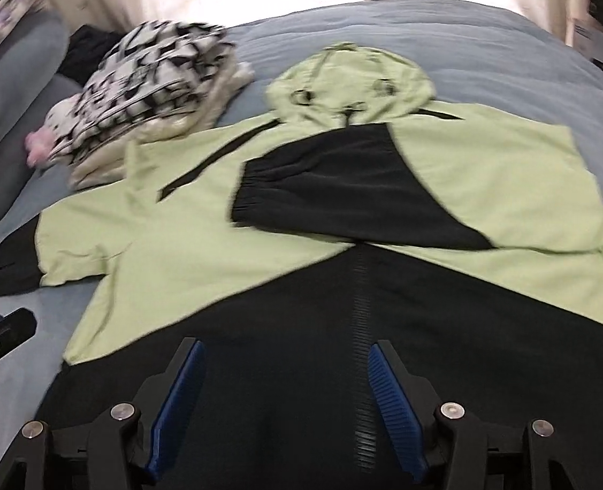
**Question:** i need the depth for pixel (232, 315)
Roughly is fine.
**Answer:** 27 cm.

**Question:** i need the depth for pixel (485, 203)
Roughly is fine.
**Answer:** 30 cm.

**Question:** i need the depth for pixel (505, 403)
Roughly is fine.
**Answer:** 18 cm.

**Question:** i need the depth for pixel (366, 65)
Roughly is fine.
**Answer:** 53 cm.

**Question:** i need the depth for pixel (303, 129)
Roughly is fine.
**Answer:** 44 cm.

**Question:** i need the depth for pixel (286, 438)
Roughly is fine.
**Answer:** 20 cm.

**Question:** What's the z-distance of pixel (552, 331) from the camera? Roughly is fine.
**Answer:** 20 cm.

**Question:** What's the straight distance from pixel (232, 315) over to pixel (303, 129)? Roughly is fine.
**Answer:** 29 cm.

